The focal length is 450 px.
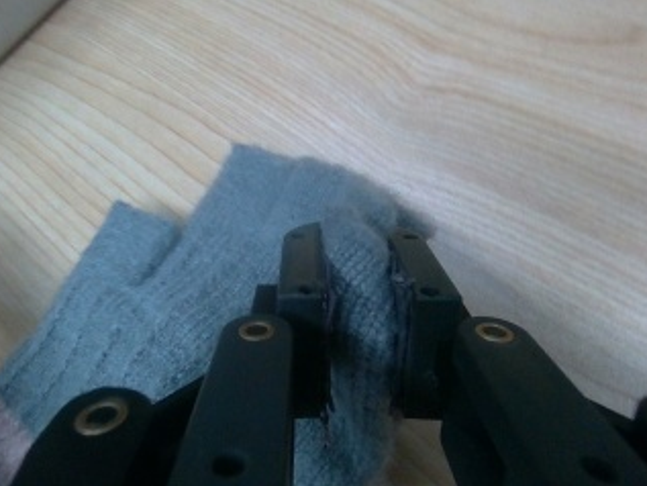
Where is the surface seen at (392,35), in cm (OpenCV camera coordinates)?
(2.5, -7.5, 16.0)

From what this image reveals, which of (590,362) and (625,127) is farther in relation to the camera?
(625,127)

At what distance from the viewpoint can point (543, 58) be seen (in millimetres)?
143

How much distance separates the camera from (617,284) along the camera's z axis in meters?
0.11

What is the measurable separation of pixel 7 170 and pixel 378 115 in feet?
0.51

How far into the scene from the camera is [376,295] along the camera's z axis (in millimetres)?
84

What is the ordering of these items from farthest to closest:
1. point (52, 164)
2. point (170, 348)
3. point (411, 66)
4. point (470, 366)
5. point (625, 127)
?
point (52, 164), point (411, 66), point (625, 127), point (170, 348), point (470, 366)

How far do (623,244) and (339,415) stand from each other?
0.288 ft

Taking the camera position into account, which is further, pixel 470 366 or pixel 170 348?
pixel 170 348

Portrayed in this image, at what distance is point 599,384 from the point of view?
0.347ft

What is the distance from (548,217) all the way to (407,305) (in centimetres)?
6.7

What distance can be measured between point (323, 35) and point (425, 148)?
65 mm

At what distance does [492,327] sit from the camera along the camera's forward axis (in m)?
0.07

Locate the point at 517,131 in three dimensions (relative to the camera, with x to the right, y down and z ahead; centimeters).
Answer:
(5.8, -3.3, 13.5)

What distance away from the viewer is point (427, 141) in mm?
140

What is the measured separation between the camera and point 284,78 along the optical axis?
16.4cm

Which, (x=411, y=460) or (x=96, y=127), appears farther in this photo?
(x=96, y=127)

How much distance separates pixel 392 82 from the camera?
0.500 feet

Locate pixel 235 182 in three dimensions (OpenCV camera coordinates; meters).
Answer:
(-0.025, -0.017, 0.127)

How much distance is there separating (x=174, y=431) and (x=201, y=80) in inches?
5.79

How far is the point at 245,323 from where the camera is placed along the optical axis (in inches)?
2.80

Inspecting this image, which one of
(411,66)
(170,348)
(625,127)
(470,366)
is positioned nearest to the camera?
(470,366)

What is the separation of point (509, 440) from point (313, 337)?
0.03 metres
